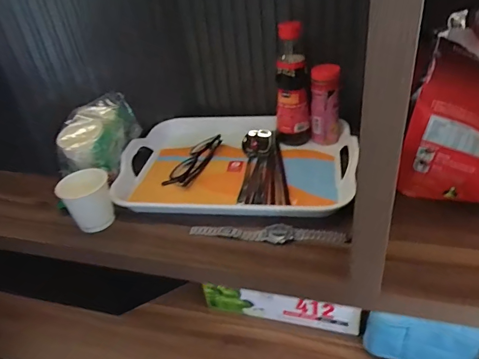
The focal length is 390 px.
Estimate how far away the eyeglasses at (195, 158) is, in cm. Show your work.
Edges: (220, 134), (175, 183)
True span ≈ 10.8 cm
Span in pixels = √((220 − 175)² + (183 − 134)²) = 67 px
Distance = focal length × true span ÷ span in pixels = 390 × 10.8 ÷ 67 = 62.9 cm
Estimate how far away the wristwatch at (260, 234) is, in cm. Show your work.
Edges: (189, 233), (347, 233)
True span ≈ 20.4 cm
Span in pixels = 347 − 189 = 158 px
Distance = focal length × true span ÷ span in pixels = 390 × 20.4 ÷ 158 = 50.4 cm
